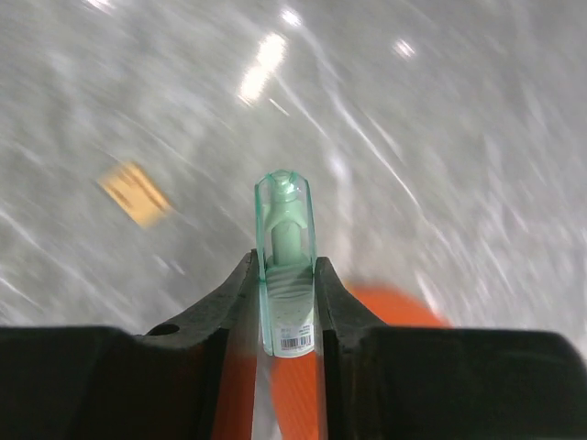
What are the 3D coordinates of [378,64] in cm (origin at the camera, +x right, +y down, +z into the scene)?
(5.1, -10.0, 23.4)

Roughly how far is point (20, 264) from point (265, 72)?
18.4cm

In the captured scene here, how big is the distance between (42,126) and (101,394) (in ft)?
0.674

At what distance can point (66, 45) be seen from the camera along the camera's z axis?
18.2 cm

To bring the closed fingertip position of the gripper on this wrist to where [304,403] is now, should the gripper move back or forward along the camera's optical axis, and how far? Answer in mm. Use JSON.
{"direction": "forward", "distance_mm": 73}

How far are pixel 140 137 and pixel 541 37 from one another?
0.949 ft

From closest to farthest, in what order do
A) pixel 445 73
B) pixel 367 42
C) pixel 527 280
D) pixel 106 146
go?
1. pixel 106 146
2. pixel 367 42
3. pixel 445 73
4. pixel 527 280

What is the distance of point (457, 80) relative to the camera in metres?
0.255

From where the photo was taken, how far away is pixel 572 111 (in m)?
0.297

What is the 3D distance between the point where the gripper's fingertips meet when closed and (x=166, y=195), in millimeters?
111

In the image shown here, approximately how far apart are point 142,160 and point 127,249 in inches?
2.29

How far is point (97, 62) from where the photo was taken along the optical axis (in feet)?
0.619

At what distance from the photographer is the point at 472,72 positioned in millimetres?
257

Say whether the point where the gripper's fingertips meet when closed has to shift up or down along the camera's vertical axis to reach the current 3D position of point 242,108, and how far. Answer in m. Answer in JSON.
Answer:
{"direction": "up", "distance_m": 0.085}

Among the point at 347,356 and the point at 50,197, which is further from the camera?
the point at 50,197

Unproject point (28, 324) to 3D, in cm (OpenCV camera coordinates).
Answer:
(-17.1, 6.7, 22.4)

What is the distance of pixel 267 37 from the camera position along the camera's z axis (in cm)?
20.9

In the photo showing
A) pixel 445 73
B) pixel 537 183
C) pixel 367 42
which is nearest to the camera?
pixel 367 42

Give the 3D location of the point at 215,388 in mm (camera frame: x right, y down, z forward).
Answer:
(-16, 32, 68)

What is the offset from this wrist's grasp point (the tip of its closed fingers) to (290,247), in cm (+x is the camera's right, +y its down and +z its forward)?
(0.1, -0.7, -1.0)

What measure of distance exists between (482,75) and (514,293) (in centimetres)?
21.8

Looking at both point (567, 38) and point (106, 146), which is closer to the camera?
point (106, 146)

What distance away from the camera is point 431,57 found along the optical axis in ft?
0.799

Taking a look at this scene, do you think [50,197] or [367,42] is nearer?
[50,197]

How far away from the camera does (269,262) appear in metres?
0.141

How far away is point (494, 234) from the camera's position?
319 millimetres

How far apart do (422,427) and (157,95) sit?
8.39 inches
